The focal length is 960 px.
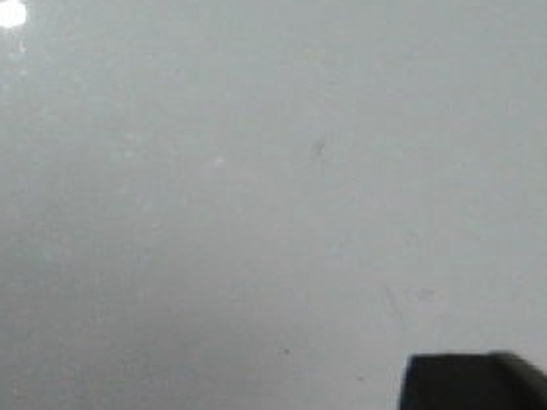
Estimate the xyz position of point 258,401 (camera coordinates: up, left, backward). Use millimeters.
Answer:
(-64, 5, -322)

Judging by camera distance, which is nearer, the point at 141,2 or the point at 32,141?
the point at 32,141

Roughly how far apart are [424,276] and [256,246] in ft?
0.189

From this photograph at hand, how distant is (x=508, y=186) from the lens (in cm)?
35.7

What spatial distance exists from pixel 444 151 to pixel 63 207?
138 mm

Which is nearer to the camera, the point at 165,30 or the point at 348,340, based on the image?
the point at 348,340

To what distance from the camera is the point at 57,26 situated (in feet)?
1.178

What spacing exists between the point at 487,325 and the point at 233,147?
105mm

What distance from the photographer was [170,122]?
0.351 m

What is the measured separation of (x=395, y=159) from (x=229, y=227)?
0.215ft

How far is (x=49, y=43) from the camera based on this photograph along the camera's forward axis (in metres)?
0.356

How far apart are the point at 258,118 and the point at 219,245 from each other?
51mm

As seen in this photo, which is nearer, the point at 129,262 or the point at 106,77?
the point at 129,262

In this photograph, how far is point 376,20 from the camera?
1.228ft

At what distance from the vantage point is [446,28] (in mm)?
376

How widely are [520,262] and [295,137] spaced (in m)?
0.087

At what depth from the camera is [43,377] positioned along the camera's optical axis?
31.6cm

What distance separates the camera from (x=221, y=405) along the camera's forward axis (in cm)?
32.0

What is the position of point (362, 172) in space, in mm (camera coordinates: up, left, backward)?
(12, -31, -353)

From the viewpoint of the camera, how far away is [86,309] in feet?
1.065

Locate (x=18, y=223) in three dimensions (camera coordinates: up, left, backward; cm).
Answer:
(-0.7, 9.0, -33.2)
